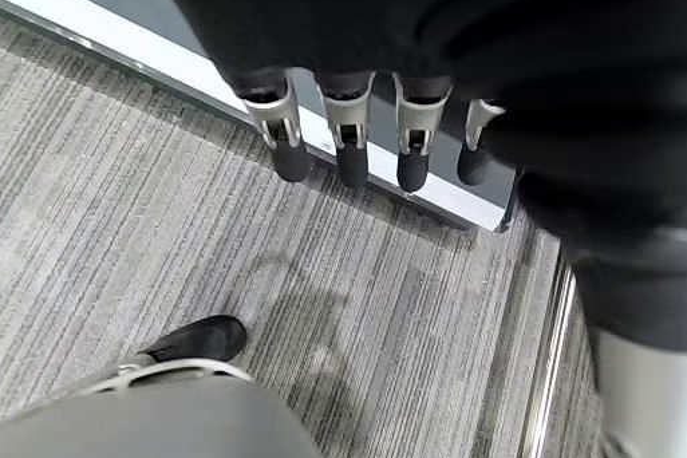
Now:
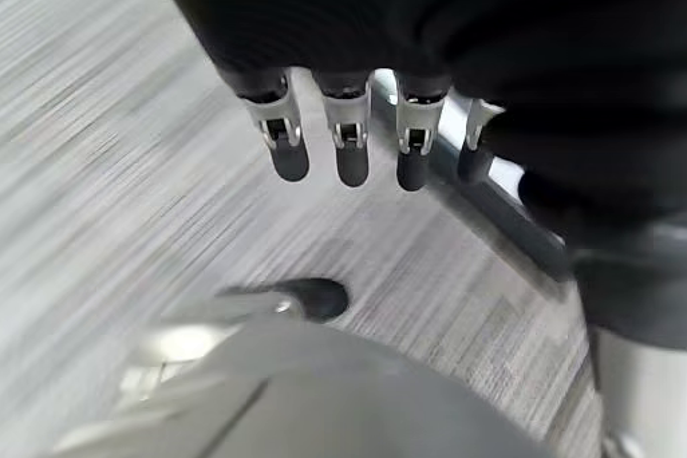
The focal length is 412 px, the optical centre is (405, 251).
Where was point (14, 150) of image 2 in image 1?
out of view
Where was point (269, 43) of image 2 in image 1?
on the gripper
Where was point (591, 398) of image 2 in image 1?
[525, 330]
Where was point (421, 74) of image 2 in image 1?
on the gripper
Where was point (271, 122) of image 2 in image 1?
on the gripper
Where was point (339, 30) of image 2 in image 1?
on the gripper
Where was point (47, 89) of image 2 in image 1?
out of view
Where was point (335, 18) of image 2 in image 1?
on the gripper
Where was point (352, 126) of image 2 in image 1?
on the gripper
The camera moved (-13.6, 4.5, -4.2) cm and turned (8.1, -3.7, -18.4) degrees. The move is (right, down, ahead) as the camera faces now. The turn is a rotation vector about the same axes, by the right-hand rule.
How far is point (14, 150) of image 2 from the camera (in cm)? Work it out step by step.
Match in image 1: out of view, so can't triangulate
Depth by eye ≈ 49.3 cm
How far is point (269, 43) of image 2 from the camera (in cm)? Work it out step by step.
Match in image 1: it moves with the camera, so can't triangulate
Depth by eye ≈ 7.4 cm
